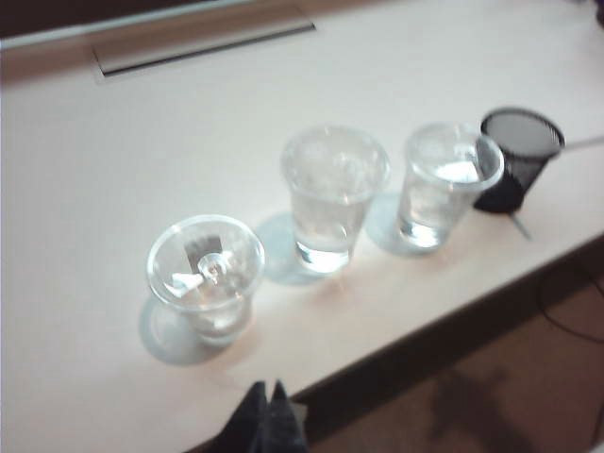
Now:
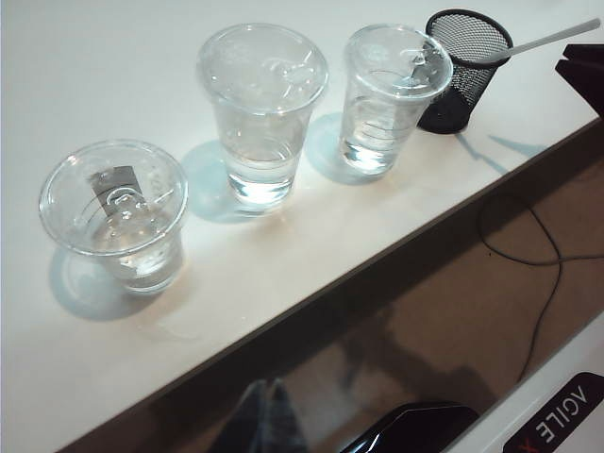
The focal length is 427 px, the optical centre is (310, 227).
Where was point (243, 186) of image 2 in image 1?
[307, 254]
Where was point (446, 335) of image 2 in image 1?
[502, 411]
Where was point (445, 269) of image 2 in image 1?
[503, 340]
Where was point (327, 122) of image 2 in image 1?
[387, 201]
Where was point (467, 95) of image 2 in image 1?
[520, 182]
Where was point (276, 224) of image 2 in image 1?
[334, 289]
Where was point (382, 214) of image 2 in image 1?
[434, 287]
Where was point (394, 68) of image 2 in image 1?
[449, 161]
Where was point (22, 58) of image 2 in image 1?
[132, 134]
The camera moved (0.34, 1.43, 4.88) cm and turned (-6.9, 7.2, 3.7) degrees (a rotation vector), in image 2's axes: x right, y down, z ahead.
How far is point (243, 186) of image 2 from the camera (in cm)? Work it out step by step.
Same point in image 1: (307, 254)
Lens distortion: small
With the camera's turn undone = (307, 254) rotated by (6.9, -7.2, -3.7) degrees = (253, 204)
Disparity in y = 204 - 186 = 18 px
Pixels from centre = 204 - 227 = -23 px
Depth = (focal length · move down - pixels from centre · move ahead) / disparity = (427 · 1.43 - (-23) · 4.88) / 18 = (610.61 - (-112.24)) / 18 = 722.85 / 18 = 40.2 cm
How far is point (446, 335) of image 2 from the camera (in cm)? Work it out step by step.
Same point in image 1: (502, 411)
Lens distortion: small
With the camera's turn undone = (502, 411) rotated by (6.9, -7.2, -3.7) degrees = (443, 336)
Disparity in x = 443 - 446 = -3 px, too small to triangulate
Depth by eye ≈ 116.2 cm
